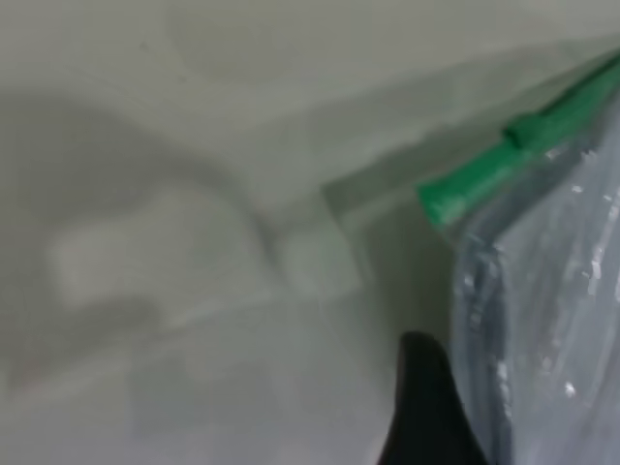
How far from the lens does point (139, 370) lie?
0.408 ft

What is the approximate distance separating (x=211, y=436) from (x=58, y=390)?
0.03 metres

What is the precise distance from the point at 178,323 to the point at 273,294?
0.078 ft

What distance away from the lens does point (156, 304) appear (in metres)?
0.13

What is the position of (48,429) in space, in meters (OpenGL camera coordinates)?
(-0.052, -0.037, -0.116)

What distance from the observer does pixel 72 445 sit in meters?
0.12

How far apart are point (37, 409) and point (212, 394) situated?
3.5cm

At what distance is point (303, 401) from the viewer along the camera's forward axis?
144 mm

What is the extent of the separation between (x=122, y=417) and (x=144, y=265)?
31 mm

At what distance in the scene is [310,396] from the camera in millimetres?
145

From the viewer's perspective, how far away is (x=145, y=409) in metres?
0.12

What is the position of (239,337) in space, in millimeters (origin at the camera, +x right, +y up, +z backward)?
(-18, -22, -136)

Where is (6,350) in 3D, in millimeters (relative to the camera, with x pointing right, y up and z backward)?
(-58, -21, -113)

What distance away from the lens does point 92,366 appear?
4.71 inches

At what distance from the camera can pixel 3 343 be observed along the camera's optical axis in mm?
112

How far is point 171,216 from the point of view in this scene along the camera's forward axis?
13.0 cm

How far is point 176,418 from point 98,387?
0.02 metres
